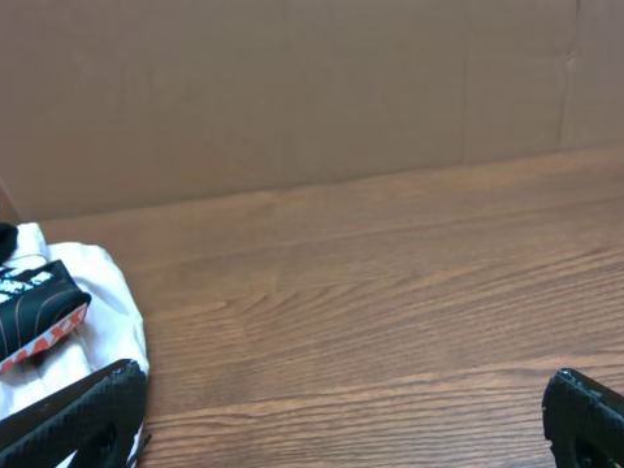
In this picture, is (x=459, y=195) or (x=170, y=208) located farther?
(x=170, y=208)

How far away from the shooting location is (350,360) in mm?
320

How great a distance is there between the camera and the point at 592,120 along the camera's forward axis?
58.2 centimetres

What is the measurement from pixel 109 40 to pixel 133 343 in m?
0.394

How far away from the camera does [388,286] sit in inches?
15.34

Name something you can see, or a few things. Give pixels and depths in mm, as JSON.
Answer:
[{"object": "plain brown cardboard wall", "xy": [323, 91], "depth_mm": 567}]

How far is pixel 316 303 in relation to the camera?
15.19 inches

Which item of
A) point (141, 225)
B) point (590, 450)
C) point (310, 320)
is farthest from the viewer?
point (141, 225)

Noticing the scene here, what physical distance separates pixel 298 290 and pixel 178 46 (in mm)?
352

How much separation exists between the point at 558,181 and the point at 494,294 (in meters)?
0.257

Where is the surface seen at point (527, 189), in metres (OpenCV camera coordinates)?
(0.273, -0.057, 0.514)

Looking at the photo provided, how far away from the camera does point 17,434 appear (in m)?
0.065

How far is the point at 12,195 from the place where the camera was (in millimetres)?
651

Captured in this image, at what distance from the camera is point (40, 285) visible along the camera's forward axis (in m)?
0.288

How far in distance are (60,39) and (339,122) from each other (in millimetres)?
359

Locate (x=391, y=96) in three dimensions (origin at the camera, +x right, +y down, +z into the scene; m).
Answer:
(0.110, -0.187, 0.569)

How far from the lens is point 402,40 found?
53.2 cm

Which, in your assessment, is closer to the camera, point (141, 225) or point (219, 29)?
point (219, 29)
